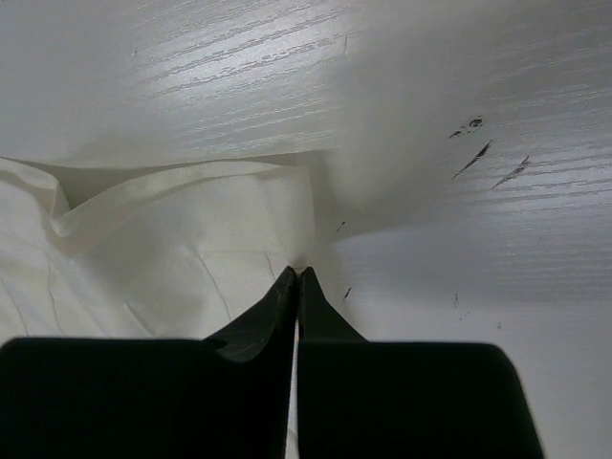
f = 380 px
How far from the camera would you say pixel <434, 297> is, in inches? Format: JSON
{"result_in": 6.3}
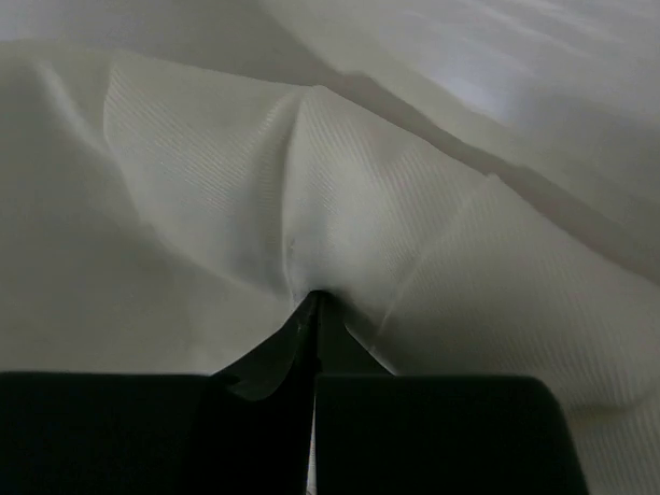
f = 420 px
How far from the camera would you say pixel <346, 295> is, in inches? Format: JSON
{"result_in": 5.1}
